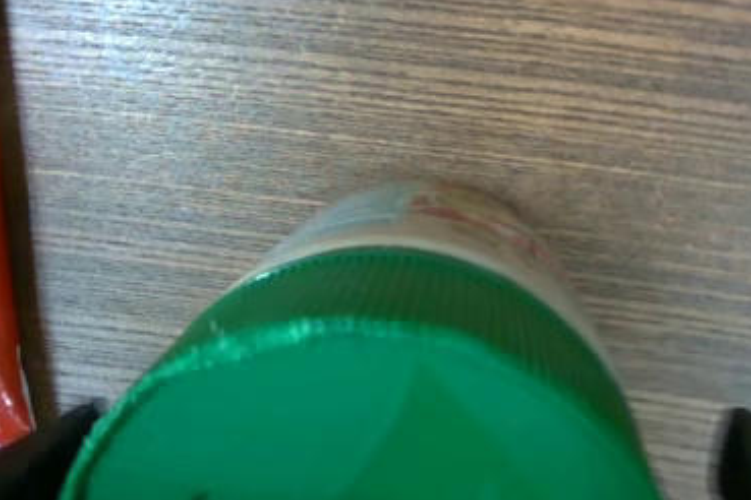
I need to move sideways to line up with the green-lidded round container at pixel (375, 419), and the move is 0.3 cm to the left.
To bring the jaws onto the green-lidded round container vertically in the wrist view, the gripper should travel 2.7 cm up.
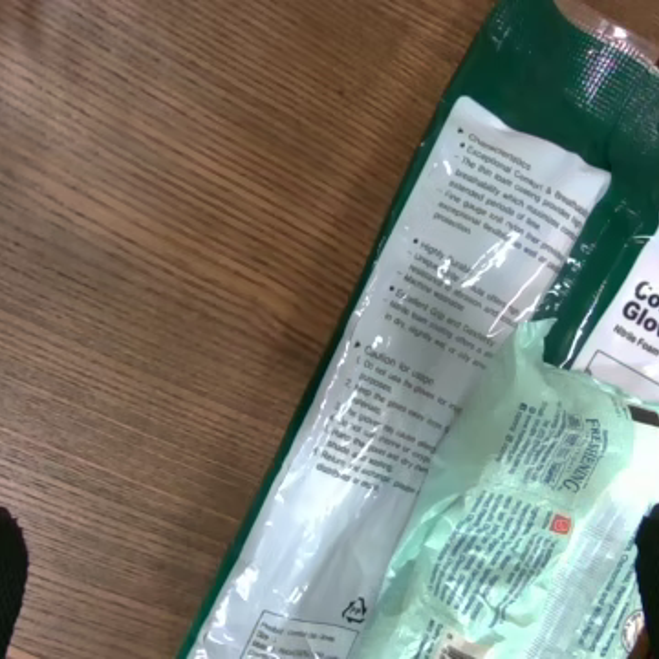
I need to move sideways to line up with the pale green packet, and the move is 5.8 cm to the right.
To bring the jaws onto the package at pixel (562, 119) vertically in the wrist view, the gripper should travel 5.1 cm up.
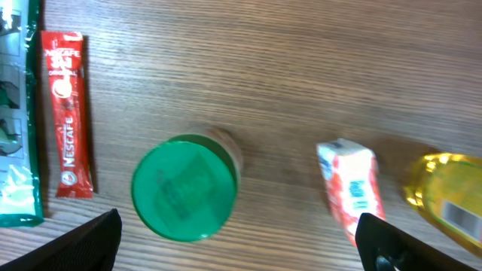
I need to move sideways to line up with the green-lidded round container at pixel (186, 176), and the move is 3.1 cm to the left.
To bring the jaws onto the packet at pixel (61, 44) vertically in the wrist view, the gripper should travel 5.5 cm up.
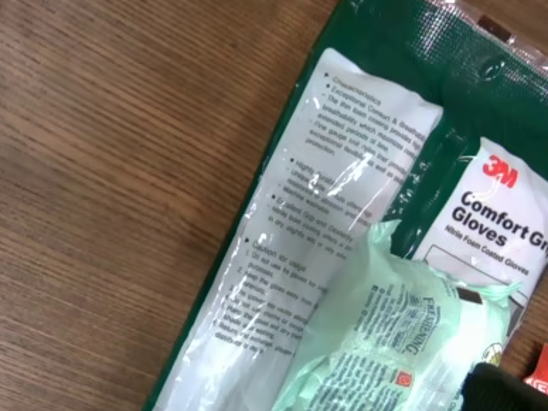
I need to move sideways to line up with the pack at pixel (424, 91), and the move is 7.9 cm to the right.
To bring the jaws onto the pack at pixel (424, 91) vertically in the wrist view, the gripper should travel 4.1 cm up.
